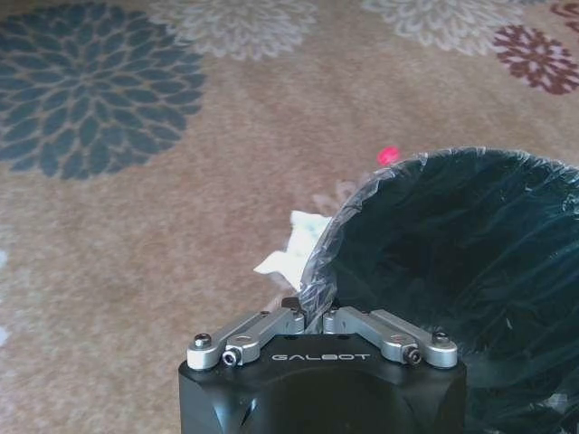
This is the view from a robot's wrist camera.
Please tell me the depth of the crumpled white paper at column 291, row 253 as seen from the camera. Roughly is fine.
50 cm
Which of point column 531, row 187 and point column 432, row 128 is at the front, depth-wise?
point column 531, row 187
So how far is point column 241, row 77 from point column 255, row 283? Roughly is fine.
37 cm
What's the camera depth reading for point column 311, row 70? Roughly is fine.
67 cm
